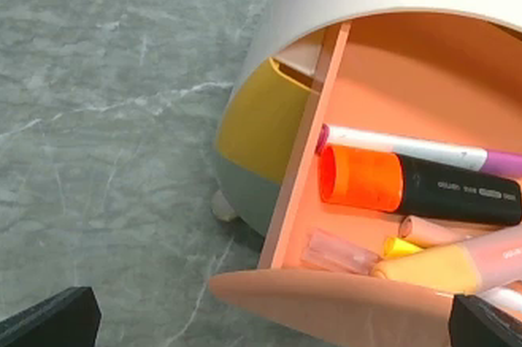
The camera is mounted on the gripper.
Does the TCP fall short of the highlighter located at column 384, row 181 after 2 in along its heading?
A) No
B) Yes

B

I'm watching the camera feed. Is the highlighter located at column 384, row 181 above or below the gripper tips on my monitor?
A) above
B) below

A

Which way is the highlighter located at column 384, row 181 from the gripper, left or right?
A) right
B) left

A

